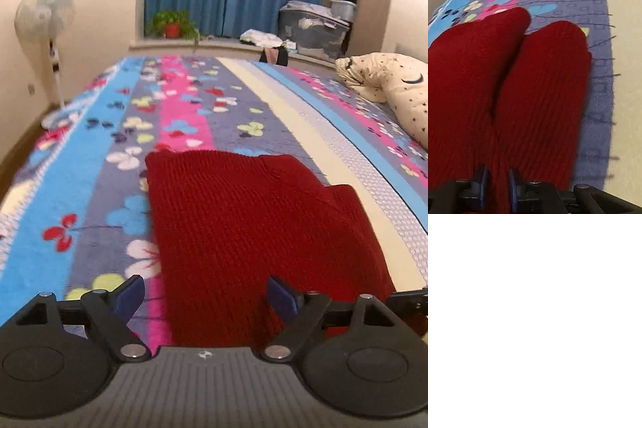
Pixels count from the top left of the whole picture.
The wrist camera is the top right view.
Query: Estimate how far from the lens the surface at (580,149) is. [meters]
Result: 0.21 meters
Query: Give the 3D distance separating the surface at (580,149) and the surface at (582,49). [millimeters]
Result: 102 millimeters
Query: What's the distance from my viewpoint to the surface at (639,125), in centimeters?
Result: 20 centimeters
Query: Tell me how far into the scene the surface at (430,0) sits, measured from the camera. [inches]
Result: 62 inches
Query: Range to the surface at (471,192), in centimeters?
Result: 9 centimeters
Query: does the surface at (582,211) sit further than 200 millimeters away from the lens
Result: no
